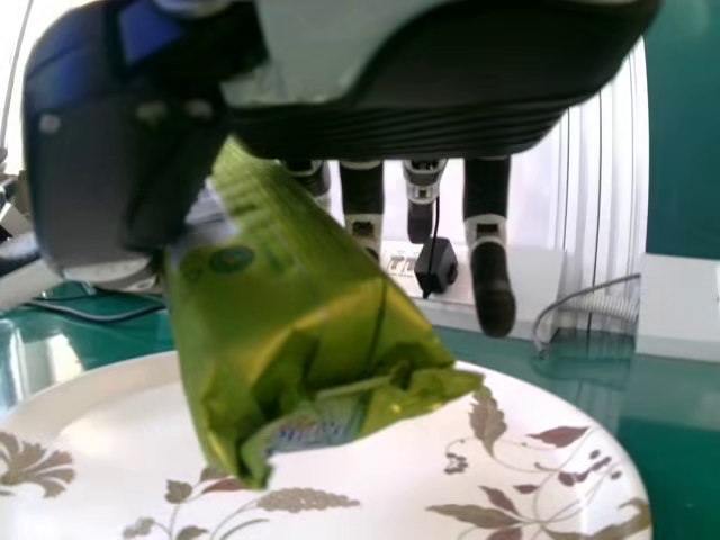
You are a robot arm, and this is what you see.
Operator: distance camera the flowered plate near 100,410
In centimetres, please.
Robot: It's about 20.6 centimetres away.
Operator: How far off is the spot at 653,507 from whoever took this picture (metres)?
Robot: That's 0.147 metres.
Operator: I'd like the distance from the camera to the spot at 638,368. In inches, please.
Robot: Approximately 12.9 inches.
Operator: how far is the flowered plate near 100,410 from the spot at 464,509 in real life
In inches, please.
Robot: It comes to 8.0 inches.
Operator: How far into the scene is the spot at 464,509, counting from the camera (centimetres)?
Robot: Approximately 14.8 centimetres.
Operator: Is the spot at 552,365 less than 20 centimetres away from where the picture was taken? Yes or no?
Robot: no
